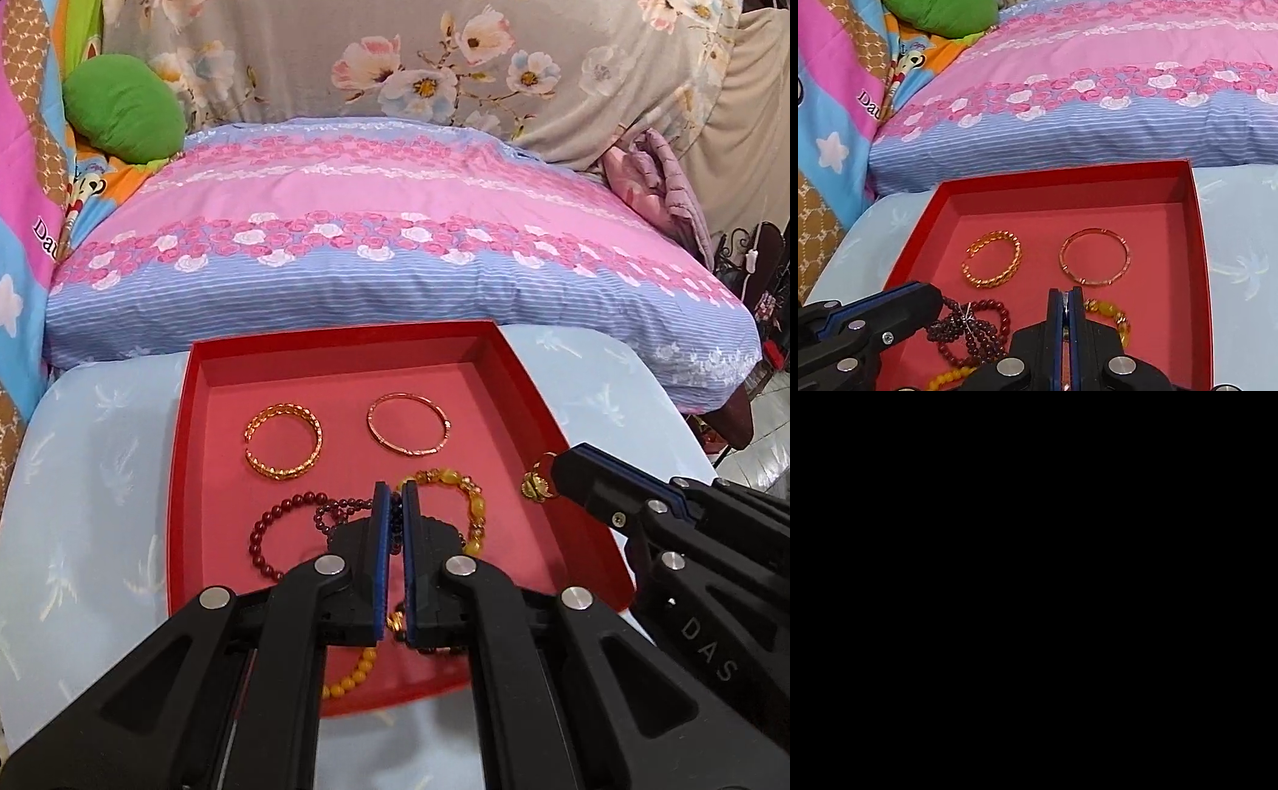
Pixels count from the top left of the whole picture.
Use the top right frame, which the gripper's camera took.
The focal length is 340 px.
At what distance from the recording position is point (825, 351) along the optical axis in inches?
3.29

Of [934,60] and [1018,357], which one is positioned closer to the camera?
[1018,357]

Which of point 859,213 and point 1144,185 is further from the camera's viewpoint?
point 859,213

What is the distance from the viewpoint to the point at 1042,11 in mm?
867

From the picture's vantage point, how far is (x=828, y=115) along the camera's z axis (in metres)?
0.436

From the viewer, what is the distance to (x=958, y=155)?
17.19 inches

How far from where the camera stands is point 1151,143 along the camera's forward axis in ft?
1.142

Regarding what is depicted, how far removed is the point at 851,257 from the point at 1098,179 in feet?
1.039

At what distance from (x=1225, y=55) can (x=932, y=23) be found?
67.4 centimetres

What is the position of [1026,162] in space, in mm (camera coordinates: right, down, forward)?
(-15, -40, 413)

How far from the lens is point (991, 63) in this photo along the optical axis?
0.623m

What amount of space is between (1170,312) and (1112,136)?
8.18 inches

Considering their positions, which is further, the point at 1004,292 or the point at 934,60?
the point at 934,60

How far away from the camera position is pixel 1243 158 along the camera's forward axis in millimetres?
314

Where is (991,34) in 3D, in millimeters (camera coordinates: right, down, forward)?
(-128, -421, 815)

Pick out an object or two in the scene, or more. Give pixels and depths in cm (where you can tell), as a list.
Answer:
- red tray (1203, 286): 18.0 cm
- gold chain bangle (992, 260)
- thin rose-gold bangle (1094, 257)
- dark purple bead bracelet (963, 325)

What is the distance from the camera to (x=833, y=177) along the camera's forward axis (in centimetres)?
42.2

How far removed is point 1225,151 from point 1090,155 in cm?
15.2
